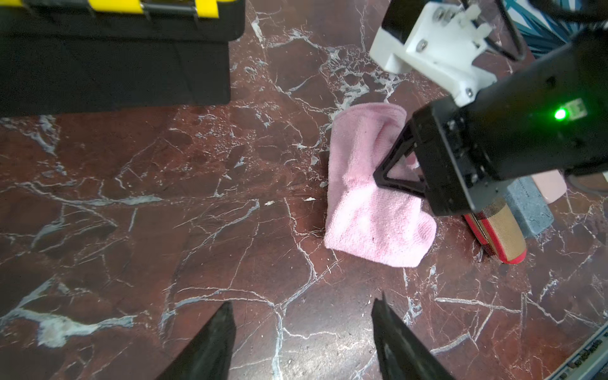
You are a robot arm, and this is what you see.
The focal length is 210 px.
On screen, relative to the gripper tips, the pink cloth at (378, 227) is higher.
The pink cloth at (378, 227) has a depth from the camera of 0.231 metres.
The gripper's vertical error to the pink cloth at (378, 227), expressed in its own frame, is 0.052 metres down.
